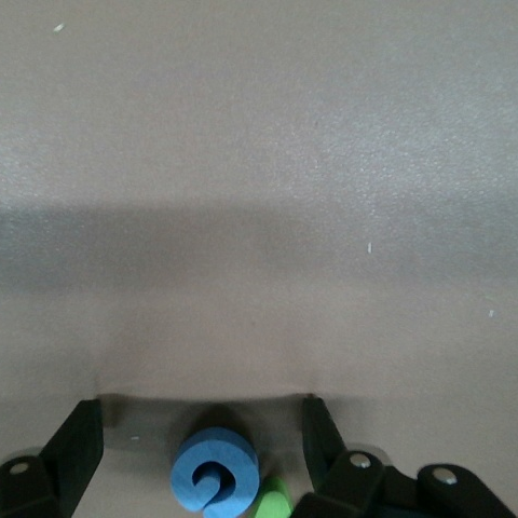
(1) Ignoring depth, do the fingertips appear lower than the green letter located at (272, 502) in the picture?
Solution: No
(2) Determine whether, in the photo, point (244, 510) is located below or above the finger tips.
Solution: Below
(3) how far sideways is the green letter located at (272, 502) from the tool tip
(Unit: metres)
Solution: Right by 0.026 m
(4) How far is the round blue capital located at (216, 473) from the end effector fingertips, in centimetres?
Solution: ~2.3 cm
